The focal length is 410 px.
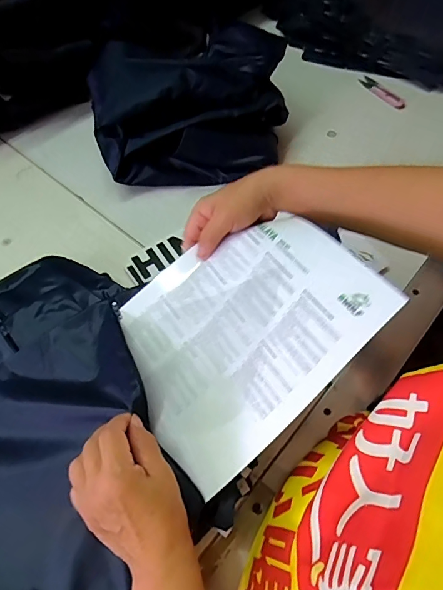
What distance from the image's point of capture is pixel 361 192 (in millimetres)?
370

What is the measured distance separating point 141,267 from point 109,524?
32.3 cm

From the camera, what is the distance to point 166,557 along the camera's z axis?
0.962 ft

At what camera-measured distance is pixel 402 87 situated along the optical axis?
0.704 m

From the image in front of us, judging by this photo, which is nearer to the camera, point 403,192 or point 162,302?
point 403,192

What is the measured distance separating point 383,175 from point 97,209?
0.415 meters

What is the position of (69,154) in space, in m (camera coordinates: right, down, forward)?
(-0.248, -0.230, 0.668)

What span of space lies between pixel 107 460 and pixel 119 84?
49.5 cm

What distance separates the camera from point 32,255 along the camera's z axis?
576 millimetres

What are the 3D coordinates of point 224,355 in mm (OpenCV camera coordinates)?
(3, 57, 386)

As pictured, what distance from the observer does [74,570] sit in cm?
34.4

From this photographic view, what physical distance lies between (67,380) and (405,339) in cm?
44.1

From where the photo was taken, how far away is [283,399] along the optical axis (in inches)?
13.35

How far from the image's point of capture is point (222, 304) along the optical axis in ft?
1.329

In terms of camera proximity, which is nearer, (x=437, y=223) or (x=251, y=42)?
(x=437, y=223)

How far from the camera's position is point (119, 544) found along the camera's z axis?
31.2 centimetres

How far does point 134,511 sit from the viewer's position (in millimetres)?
302

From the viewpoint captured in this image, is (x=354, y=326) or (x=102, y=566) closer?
(x=354, y=326)

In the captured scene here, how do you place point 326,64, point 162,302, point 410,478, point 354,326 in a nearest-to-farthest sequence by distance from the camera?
1. point 410,478
2. point 354,326
3. point 162,302
4. point 326,64

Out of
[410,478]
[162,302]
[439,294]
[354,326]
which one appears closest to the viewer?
[410,478]

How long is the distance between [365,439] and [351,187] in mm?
228

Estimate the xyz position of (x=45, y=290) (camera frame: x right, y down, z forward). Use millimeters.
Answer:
(-206, -5, 478)

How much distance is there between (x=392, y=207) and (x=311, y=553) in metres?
0.275
